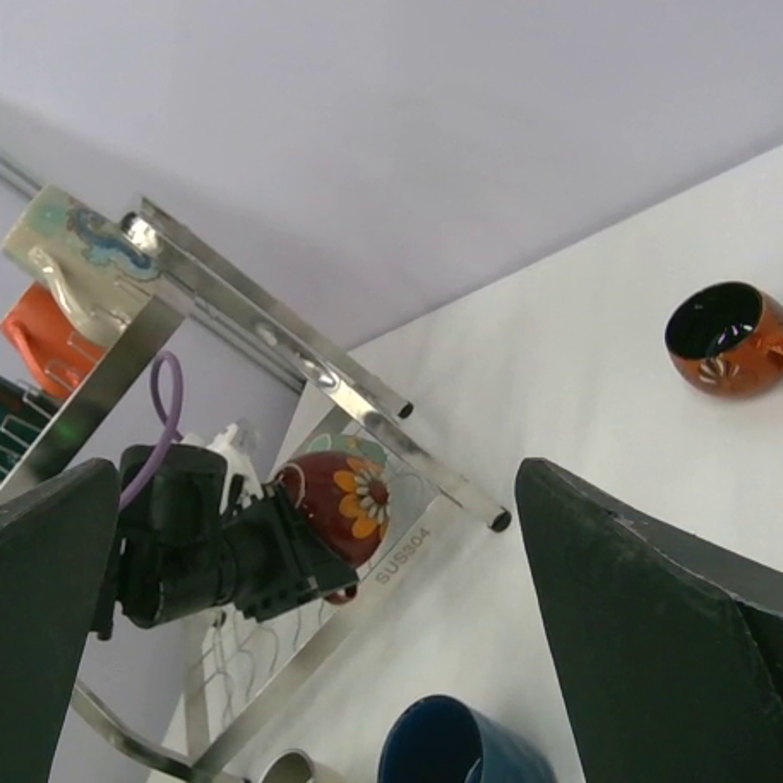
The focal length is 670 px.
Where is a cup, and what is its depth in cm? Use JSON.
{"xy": [741, 352], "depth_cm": 46.2}
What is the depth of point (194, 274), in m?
0.521
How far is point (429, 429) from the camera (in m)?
0.795
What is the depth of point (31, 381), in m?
0.915
